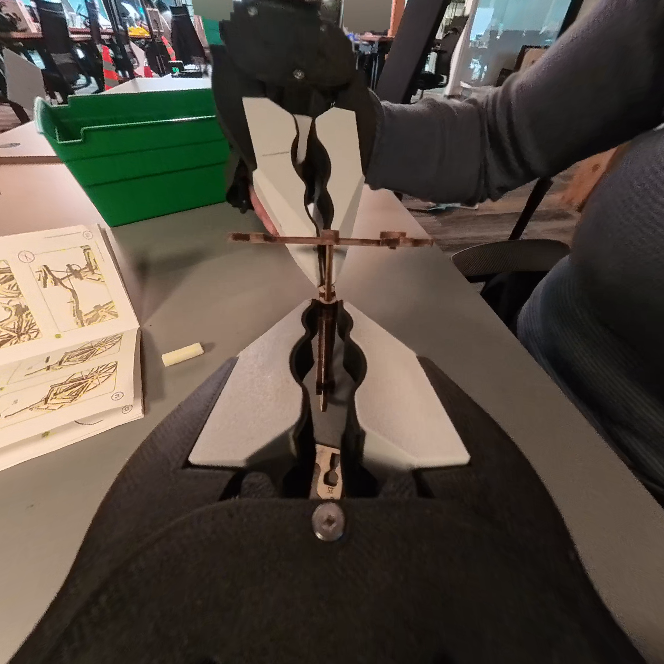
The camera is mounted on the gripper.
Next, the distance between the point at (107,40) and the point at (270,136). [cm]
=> 599.2
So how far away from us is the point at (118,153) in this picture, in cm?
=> 30.2
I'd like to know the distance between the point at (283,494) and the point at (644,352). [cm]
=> 26.9
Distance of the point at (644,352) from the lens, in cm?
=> 20.3
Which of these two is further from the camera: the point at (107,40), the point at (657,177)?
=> point at (107,40)
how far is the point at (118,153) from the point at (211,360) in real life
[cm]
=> 27.1
